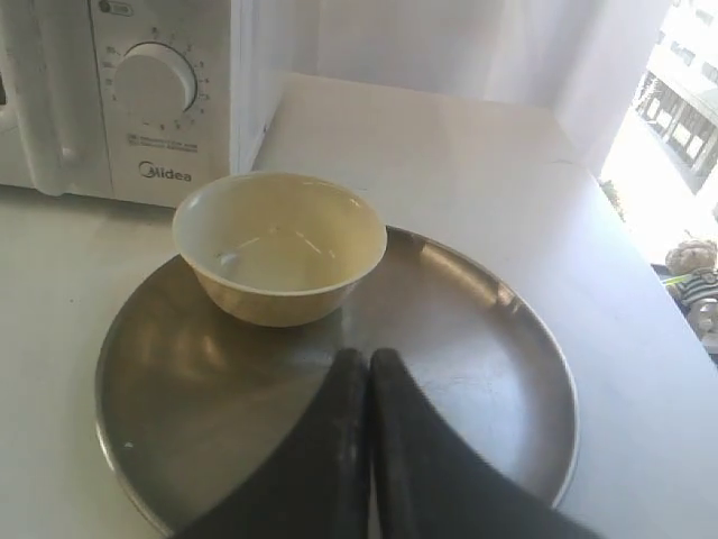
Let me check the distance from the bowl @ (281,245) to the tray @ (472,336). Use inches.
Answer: 5 in
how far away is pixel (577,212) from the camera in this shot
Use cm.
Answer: 50 cm
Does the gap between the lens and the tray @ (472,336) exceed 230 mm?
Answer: yes
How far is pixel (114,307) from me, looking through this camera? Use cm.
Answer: 31 cm
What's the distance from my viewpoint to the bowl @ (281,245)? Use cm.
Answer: 37 cm
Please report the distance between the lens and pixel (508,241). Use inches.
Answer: 17 in
